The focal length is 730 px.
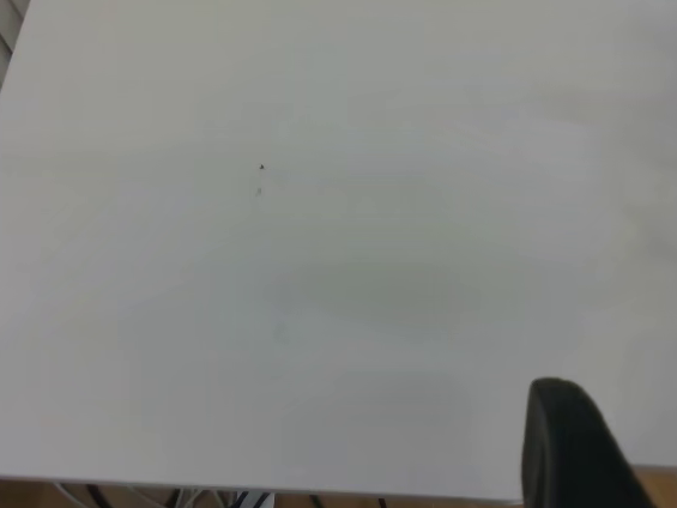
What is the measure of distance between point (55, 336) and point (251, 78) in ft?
0.809

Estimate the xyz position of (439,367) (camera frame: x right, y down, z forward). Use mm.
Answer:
(66, 74, 477)

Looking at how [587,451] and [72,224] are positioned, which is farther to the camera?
[72,224]

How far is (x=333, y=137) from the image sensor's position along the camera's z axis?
0.562m

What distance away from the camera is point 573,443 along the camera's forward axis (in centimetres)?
9.8

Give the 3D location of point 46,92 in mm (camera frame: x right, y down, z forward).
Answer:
(-234, -129, 601)

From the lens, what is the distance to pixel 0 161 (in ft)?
1.889

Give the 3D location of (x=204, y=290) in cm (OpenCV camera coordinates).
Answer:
(-9.4, 2.6, 51.4)

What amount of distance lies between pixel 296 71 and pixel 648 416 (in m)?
0.363

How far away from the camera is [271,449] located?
46.3 centimetres

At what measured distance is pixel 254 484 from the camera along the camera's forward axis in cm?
45.5

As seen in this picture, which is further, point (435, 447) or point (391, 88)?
point (391, 88)

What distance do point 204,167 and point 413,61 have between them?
0.186 metres

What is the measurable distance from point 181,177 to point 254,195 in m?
0.059

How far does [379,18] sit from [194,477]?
38.6 centimetres

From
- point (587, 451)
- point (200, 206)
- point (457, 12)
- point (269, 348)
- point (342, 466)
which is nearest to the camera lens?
point (587, 451)

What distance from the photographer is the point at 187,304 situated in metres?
0.511

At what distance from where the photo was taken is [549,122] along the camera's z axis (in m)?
0.553

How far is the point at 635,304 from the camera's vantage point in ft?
1.591

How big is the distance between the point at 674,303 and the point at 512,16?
26.7 centimetres

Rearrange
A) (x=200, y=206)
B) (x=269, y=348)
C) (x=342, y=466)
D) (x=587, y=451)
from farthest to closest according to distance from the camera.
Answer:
1. (x=200, y=206)
2. (x=269, y=348)
3. (x=342, y=466)
4. (x=587, y=451)

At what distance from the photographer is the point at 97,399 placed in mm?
486
